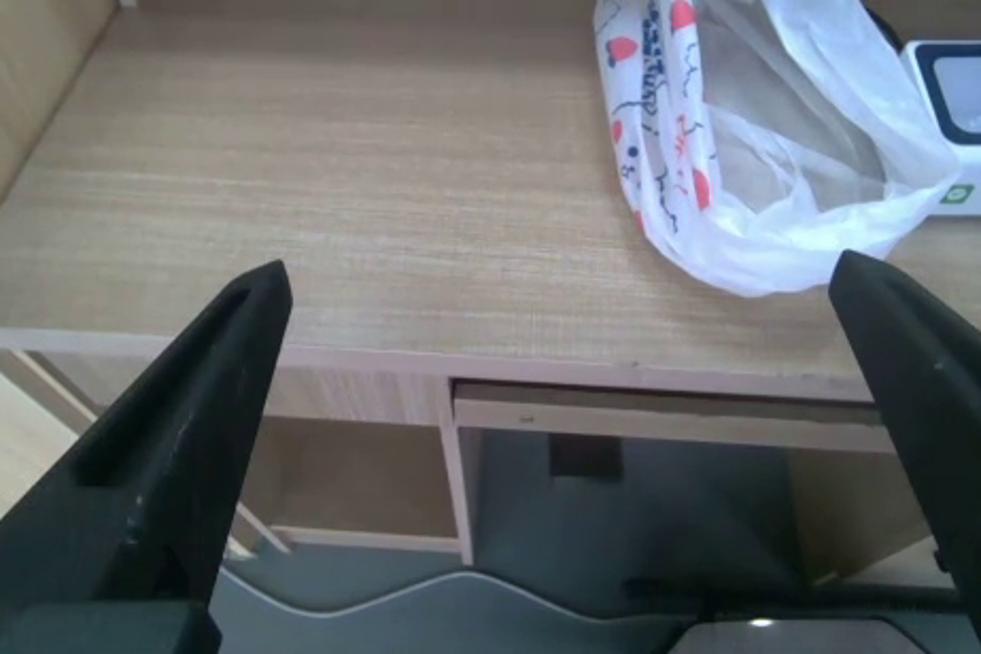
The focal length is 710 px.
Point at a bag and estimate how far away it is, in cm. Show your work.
Position in the image: (786, 162)
Edge pixels: (620, 177), (877, 28)
Apparent size = √((877 − 620)² + (177 − 28)²) = 297 px
True size ≈ 20.1 cm
Distance = focal length × true size / apparent size = 710 × 20.1 / 297 = 48.1 cm
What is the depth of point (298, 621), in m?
0.938
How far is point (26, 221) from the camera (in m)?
0.453
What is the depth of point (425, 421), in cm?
52.5
